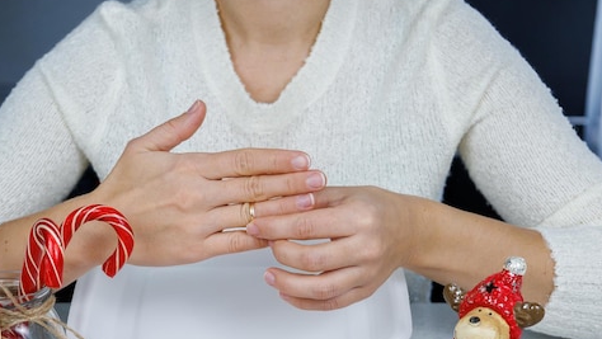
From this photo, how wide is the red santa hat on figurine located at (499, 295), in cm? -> About 3.6 cm.
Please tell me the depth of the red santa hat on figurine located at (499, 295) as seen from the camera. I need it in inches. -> About 37.3 in.
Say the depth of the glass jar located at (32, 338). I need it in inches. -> About 38.9 in.
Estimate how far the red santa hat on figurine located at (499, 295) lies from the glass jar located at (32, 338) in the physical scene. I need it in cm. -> About 30.5 cm.
